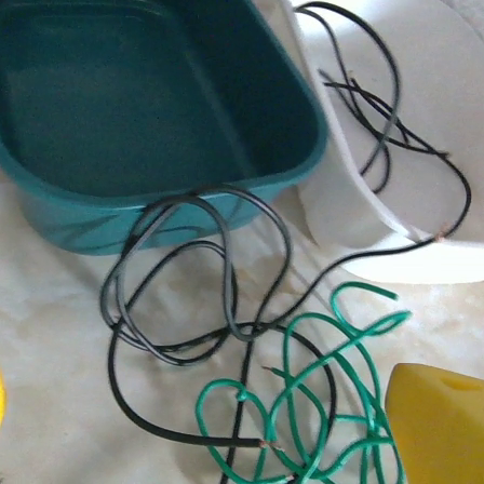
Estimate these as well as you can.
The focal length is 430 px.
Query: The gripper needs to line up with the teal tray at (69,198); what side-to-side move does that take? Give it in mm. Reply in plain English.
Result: The left-right offset of the teal tray at (69,198) with respect to the end effector is 46 mm left.
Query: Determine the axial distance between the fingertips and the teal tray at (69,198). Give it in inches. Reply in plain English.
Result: Projected onto the approach axis, the distance from the fingertips to the teal tray at (69,198) comes to 3 in.
